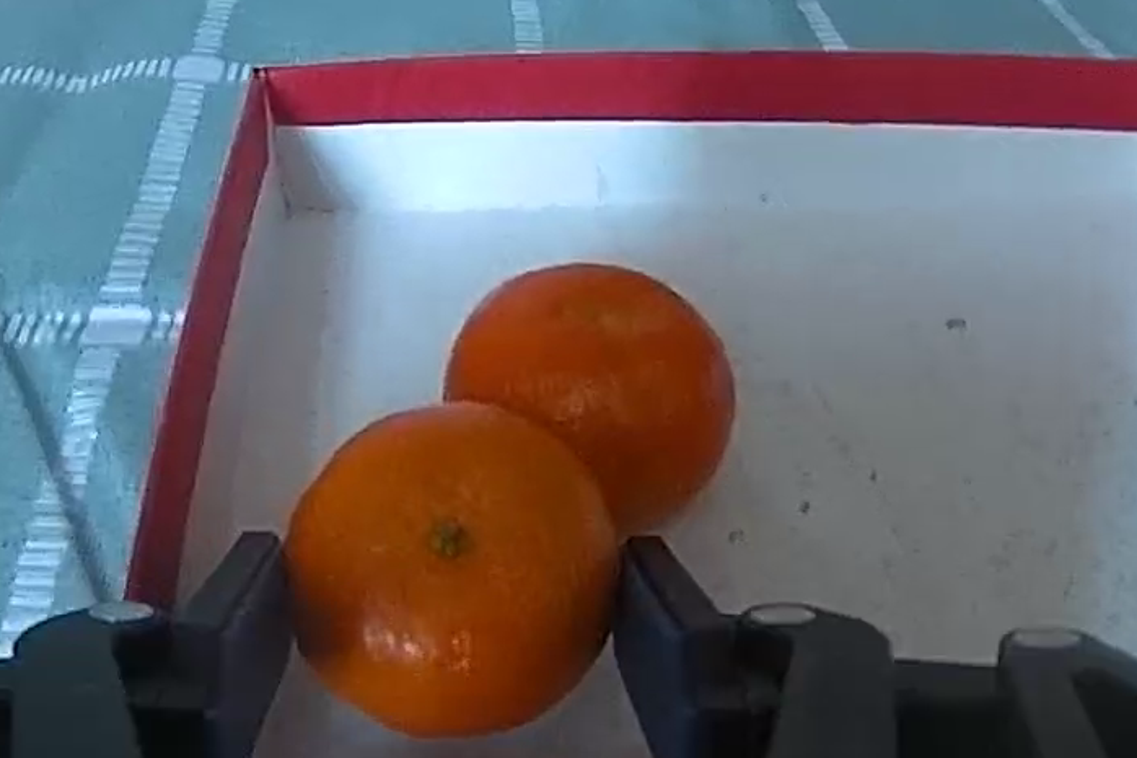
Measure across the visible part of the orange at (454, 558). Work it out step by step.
True size ≈ 4.0 cm
Edge pixels: (433, 406), (480, 735)
Apparent size = √((480 - 433)² + (735 - 406)²) = 332 px
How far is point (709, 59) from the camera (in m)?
0.252
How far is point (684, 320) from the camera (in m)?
0.185
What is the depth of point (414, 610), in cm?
13.2
